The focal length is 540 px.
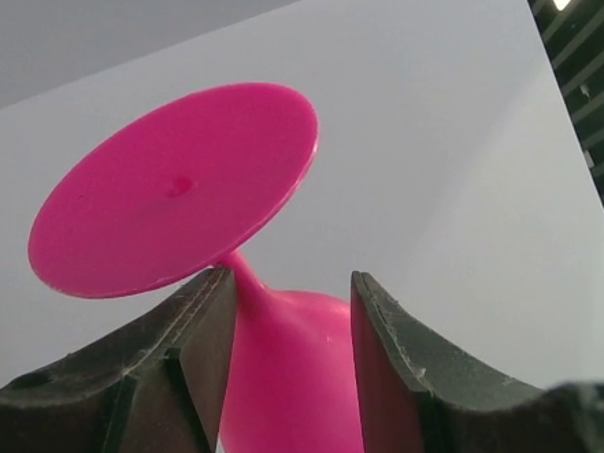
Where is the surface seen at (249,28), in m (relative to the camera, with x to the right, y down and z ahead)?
(-0.076, -0.290, 0.778)

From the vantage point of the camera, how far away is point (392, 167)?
759mm

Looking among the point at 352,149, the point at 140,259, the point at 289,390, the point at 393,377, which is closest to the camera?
the point at 393,377

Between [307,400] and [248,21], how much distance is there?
718 millimetres

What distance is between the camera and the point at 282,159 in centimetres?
14.9

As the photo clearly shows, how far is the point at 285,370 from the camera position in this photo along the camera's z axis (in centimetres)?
15.9

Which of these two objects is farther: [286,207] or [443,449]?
[286,207]

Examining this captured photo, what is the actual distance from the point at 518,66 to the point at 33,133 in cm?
71.1

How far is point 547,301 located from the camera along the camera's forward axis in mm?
749

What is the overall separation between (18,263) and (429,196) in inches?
22.92

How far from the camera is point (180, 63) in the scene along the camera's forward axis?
77.6 cm

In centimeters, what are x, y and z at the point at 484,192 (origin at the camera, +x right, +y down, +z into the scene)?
(25.9, -4.9, 75.9)

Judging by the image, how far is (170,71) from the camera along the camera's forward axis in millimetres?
775

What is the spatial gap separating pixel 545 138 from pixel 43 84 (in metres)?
0.73

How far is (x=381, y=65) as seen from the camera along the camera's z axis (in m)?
0.77

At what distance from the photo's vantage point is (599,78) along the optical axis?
253.2 centimetres

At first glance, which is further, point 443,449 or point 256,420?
point 256,420

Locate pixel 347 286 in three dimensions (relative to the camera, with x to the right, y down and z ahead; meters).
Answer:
(0.062, 0.083, 0.742)

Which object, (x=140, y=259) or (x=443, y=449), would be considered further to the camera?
(x=140, y=259)

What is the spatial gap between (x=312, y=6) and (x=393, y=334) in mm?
766

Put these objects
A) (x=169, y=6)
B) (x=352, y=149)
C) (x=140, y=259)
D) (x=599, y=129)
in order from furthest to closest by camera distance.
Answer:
(x=599, y=129) → (x=352, y=149) → (x=169, y=6) → (x=140, y=259)

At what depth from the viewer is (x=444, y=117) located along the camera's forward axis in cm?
76.5

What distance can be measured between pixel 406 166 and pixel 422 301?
19.1 centimetres
